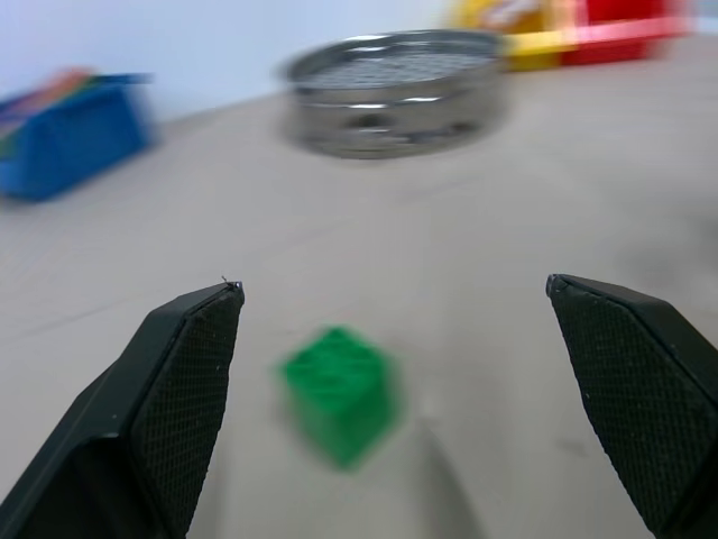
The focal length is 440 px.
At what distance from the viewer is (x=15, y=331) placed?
24.5 cm

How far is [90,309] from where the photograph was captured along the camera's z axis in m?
0.25

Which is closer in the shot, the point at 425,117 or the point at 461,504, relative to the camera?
the point at 461,504

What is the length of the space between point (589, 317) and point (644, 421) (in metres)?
0.02

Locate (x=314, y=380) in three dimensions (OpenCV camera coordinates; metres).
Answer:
(-0.014, 0.034, 0.140)

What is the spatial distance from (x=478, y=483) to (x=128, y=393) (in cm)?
11.8

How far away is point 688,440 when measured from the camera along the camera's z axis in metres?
0.06

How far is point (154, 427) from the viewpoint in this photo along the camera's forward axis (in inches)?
2.38

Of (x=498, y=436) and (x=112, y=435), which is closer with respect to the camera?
(x=112, y=435)

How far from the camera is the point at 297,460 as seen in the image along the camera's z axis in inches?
5.96

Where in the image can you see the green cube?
(339, 391)

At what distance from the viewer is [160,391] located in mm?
63

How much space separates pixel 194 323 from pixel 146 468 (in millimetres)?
24

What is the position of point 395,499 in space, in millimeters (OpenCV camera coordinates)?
(11, 72, 139)

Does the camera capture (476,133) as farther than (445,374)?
Yes

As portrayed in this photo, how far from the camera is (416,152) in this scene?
1.212 feet

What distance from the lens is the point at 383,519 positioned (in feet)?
0.44

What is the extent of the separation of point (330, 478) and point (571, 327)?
0.10 metres
